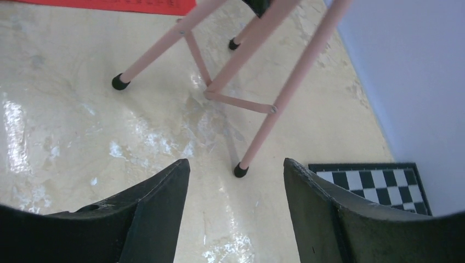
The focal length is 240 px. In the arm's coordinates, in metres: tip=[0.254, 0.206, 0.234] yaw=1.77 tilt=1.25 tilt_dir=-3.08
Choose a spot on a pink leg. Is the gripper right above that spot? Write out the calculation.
Pink leg: pixel (336, 11)
Going straight down, the gripper lands at: (174, 211)
Error right in the picture ≈ 0.078 m
Error up in the picture ≈ 0.140 m
Picture right, in the arm's axes = (cos(yaw), sin(yaw)) = (cos(1.77), sin(1.77)) = (-0.198, 0.980)
Picture up, in the arm's axes = (-sin(yaw), cos(yaw)) = (-0.980, -0.198)
Move = error right * picture right + error up * picture up = 0.078 * (-0.198, 0.980) + 0.140 * (-0.980, -0.198) = (-0.153, 0.049) m
Goal = tip + move = (0.254, 0.206) + (-0.153, 0.049) = (0.101, 0.255) m
Distance to move = sqrt((-0.153)^2 + 0.049^2) = 0.161 m
Lined up (within 0.02 m)? 0.161 >= 0.02, so no
